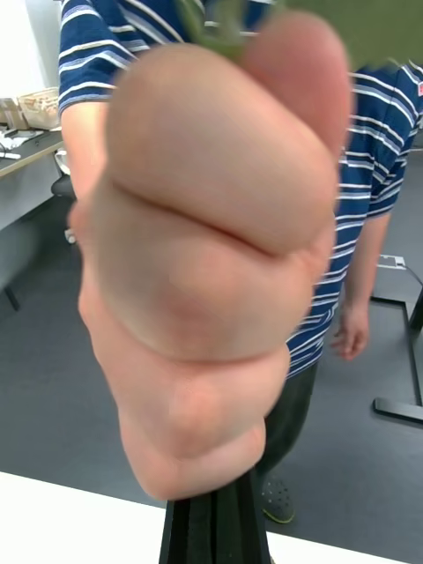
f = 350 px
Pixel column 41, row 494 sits 0.5m from the camera.
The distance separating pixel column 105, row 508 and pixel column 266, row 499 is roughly 0.8m.
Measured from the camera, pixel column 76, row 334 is 1.7m away.
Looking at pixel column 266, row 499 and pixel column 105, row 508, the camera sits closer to pixel column 105, row 508.
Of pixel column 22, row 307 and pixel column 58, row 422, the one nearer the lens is pixel column 58, row 422.
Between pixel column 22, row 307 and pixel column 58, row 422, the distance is 0.8m.
